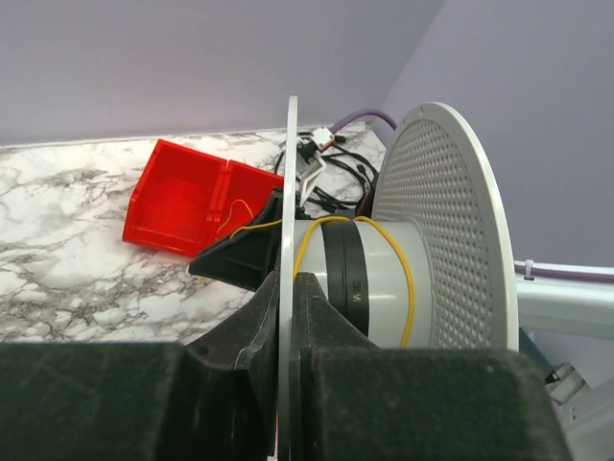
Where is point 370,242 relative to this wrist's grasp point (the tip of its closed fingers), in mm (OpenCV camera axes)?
(36, -15, 32)

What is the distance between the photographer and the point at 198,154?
643 mm

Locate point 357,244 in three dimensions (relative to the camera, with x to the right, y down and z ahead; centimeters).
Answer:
(2.3, 0.4, 18.0)

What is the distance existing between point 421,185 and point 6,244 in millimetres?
593

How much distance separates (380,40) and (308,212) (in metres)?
0.425

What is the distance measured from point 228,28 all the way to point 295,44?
0.144 m

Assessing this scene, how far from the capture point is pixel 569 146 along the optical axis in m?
0.691

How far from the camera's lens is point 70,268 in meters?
0.535

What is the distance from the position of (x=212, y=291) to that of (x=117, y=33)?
41.9cm

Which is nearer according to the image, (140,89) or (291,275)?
(291,275)

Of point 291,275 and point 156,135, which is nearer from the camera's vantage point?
point 291,275

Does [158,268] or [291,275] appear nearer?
[291,275]

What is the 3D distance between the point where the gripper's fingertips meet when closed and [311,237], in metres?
0.035

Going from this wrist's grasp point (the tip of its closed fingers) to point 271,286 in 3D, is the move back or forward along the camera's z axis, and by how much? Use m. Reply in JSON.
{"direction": "back", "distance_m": 0.027}

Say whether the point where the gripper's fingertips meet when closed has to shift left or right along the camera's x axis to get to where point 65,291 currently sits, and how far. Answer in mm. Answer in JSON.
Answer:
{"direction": "left", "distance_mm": 332}

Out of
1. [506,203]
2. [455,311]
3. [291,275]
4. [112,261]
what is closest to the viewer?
[291,275]

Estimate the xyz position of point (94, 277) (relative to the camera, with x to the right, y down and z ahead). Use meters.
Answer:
(-0.312, 0.061, 0.541)

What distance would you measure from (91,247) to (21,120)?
24.7 centimetres

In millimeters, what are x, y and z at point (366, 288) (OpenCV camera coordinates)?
(25, 24, 169)

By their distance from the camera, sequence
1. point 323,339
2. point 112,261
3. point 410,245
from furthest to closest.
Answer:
point 112,261, point 410,245, point 323,339

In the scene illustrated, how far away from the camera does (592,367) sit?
0.736 m

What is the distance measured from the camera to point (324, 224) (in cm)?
18.8

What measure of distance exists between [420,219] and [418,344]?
58mm

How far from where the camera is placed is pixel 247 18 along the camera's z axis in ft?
2.109

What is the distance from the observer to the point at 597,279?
12.62 inches

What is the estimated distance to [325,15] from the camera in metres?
0.713

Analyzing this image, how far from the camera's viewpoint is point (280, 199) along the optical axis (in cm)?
35.6
